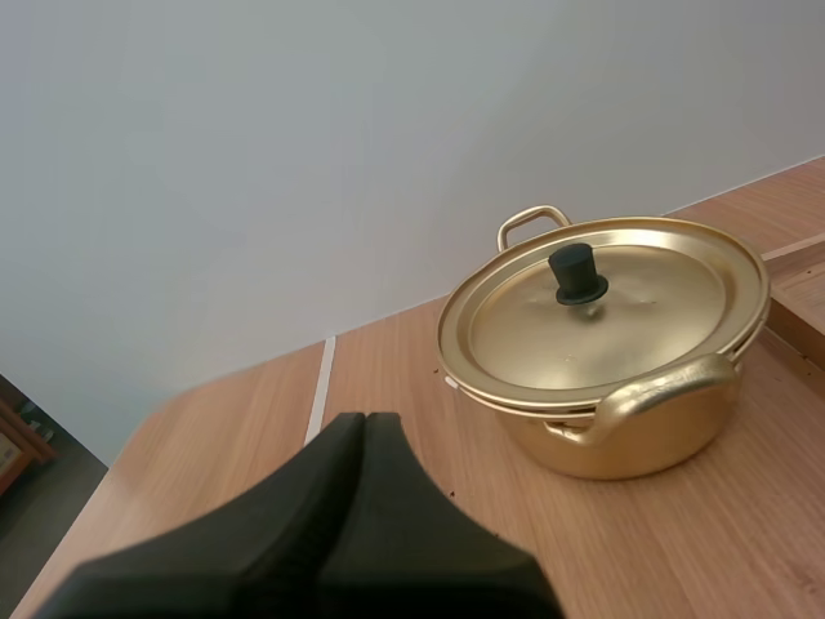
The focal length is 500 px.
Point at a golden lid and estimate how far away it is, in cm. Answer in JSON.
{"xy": [686, 297], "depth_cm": 24.2}
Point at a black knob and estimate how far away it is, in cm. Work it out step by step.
Position in the image: (583, 284)
Edges: (571, 244), (585, 302)
Apparent span = sqrt((585 - 571)^2 + (302 - 244)^2) = 60 px
Physical span ≈ 3.1 cm
Distance from the camera = focal length * physical span / apparent span = 500 * 3.1 / 60 = 25.8 cm
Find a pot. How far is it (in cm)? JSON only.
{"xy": [602, 334], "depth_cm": 24.0}
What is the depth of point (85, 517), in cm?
41.3
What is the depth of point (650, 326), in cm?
23.3
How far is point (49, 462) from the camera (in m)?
1.762
